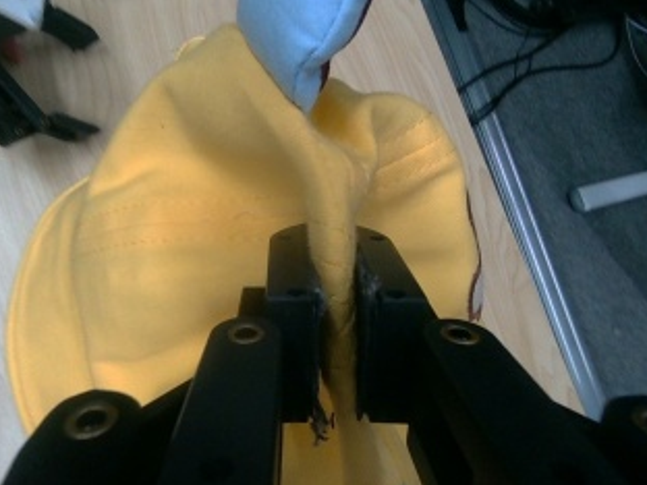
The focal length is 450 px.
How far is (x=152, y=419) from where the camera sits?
2.37 inches

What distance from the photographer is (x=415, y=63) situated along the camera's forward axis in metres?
0.486

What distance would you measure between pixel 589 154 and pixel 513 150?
288 millimetres

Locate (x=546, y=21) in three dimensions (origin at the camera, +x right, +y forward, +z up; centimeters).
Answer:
(70.4, 150.1, 70.4)

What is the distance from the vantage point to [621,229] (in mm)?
1446

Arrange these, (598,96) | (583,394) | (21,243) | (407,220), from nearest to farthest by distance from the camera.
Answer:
(407,220), (21,243), (583,394), (598,96)

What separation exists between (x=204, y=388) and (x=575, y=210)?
5.054 feet

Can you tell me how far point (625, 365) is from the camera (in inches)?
52.78

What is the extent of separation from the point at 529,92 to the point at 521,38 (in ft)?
0.610

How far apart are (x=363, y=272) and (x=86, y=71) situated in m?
0.383

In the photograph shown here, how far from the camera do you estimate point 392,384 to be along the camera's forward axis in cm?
8.2

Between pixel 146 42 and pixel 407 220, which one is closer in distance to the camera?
pixel 407 220

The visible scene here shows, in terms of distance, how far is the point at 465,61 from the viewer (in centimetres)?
137.5

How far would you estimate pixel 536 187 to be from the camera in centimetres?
136.6

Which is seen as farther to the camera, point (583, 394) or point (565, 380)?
point (583, 394)

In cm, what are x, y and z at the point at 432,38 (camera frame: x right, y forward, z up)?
(11.7, 50.1, 22.2)

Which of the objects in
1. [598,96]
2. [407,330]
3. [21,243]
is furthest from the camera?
[598,96]

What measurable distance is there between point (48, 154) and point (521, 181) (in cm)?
128.6

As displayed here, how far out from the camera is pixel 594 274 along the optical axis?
137.0 centimetres

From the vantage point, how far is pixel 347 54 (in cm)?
45.6

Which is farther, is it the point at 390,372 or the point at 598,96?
the point at 598,96

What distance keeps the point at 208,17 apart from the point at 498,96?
3.875ft

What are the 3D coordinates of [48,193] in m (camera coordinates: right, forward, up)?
(-0.213, 0.330, 0.038)
